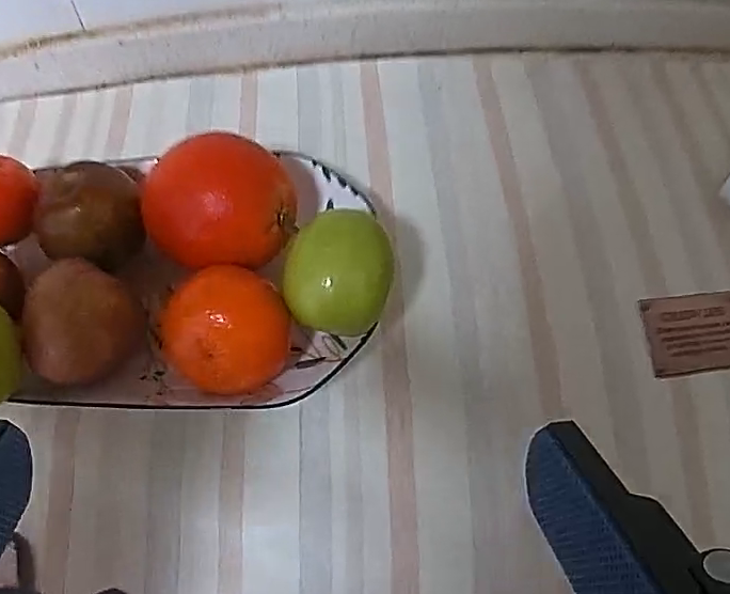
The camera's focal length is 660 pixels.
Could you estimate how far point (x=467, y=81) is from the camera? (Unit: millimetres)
449

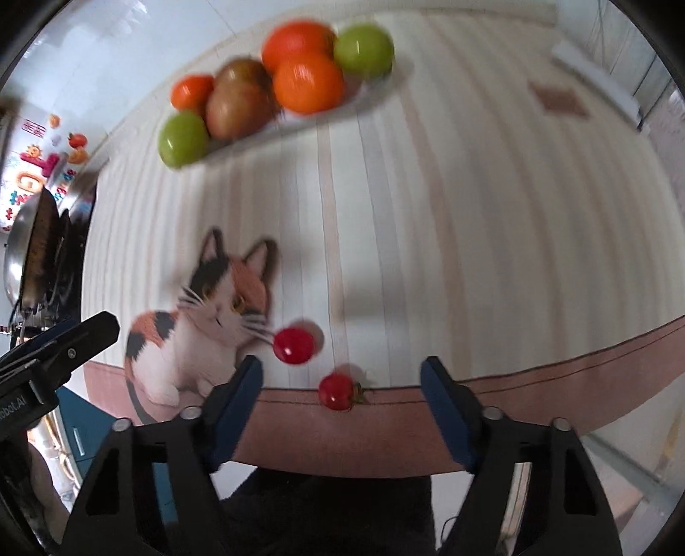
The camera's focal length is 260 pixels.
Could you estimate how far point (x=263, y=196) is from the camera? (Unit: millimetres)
233

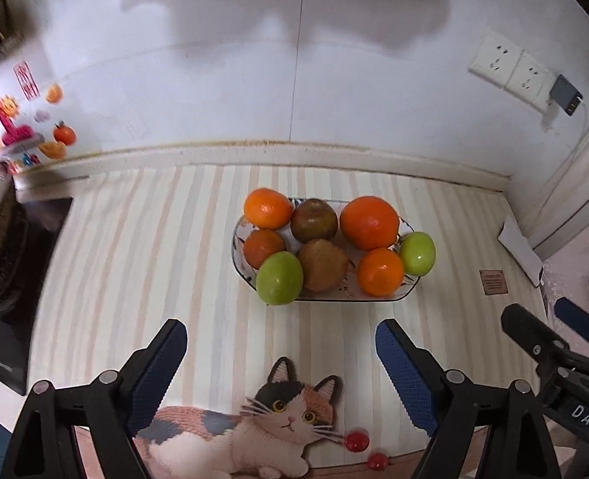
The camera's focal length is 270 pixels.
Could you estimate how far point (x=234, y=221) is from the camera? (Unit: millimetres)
409

